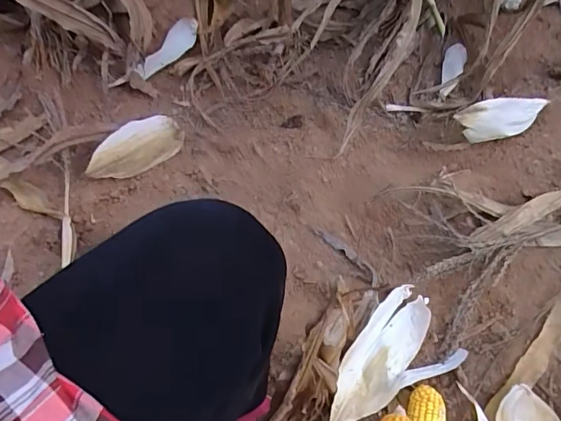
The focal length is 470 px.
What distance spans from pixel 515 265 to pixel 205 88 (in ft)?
2.350

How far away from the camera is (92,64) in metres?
1.058

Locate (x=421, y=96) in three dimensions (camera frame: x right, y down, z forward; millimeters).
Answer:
(319, -256, 1044)

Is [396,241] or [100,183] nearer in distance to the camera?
[396,241]

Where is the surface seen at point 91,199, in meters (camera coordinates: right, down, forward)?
(-0.326, -0.019, 0.846)

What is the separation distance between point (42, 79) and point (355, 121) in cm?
67.3

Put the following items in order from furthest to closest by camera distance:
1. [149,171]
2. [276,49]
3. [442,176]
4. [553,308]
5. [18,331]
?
[276,49], [149,171], [442,176], [553,308], [18,331]

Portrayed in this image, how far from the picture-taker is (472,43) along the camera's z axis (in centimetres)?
111.3

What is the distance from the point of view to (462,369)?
66.0 cm

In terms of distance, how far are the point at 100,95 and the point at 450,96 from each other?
30.33 inches

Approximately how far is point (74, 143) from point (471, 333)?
758mm

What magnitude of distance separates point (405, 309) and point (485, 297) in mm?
128

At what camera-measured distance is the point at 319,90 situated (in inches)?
41.89

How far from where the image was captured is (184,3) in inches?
43.46

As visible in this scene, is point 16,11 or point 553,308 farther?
point 16,11

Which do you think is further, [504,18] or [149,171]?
[504,18]

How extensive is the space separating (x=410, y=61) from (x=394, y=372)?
72.5cm

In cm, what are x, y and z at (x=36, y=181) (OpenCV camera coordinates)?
(-43.7, -5.1, 88.6)

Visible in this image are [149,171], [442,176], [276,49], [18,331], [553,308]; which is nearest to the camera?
[18,331]

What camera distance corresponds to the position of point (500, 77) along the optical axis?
1061 mm

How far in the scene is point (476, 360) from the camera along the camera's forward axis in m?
0.682

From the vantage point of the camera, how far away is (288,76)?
104.2cm

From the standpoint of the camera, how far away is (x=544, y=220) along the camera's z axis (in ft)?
2.545
